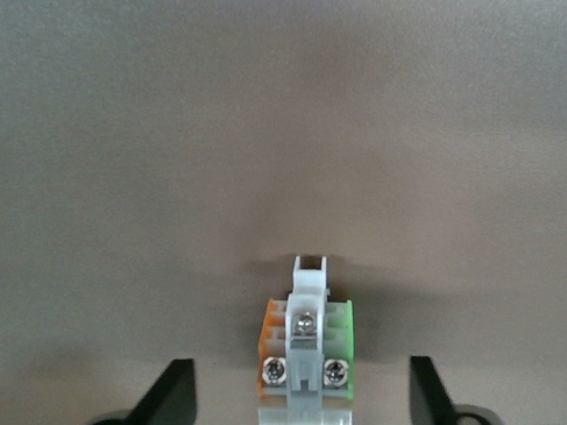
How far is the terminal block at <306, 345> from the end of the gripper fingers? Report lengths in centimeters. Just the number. 4
